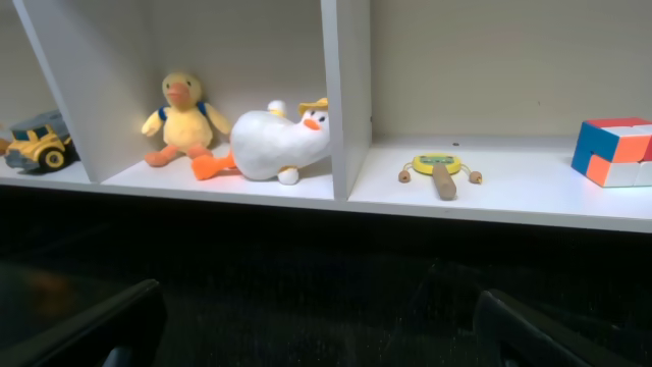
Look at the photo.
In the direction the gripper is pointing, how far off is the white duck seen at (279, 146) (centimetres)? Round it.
25 cm from the fingertips.
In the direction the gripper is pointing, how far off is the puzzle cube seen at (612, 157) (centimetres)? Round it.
20 cm from the fingertips.
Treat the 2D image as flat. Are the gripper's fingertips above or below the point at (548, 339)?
In the 2D image, the gripper's fingertips are above the point at (548, 339).
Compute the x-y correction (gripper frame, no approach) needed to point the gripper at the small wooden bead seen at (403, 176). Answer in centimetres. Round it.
Go 8 cm to the right and 8 cm down.
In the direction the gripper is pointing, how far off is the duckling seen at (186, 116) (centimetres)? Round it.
36 cm from the fingertips.
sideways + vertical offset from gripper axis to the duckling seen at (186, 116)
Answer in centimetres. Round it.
In gripper coordinates, pointing the fingers straight at the duckling seen at (186, 116) calls for a shift of 19 cm to the left and 6 cm down.
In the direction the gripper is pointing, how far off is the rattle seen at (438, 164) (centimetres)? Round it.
25 cm from the fingertips.
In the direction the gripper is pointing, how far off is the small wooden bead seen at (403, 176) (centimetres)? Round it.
24 cm from the fingertips.
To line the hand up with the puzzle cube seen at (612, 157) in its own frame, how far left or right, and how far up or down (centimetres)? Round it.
To center the puzzle cube seen at (612, 157) on the tool axis, the gripper moves 25 cm to the right and 4 cm down.
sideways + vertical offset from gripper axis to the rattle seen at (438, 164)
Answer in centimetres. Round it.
The alignment correction needed for the rattle seen at (438, 164) in the gripper frame is 12 cm to the right and 7 cm down.
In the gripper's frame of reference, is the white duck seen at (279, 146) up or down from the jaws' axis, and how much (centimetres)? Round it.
The up/down offset of the white duck seen at (279, 146) from the tool axis, in the gripper's own frame, is 5 cm down.
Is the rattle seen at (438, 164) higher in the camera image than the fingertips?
Yes.
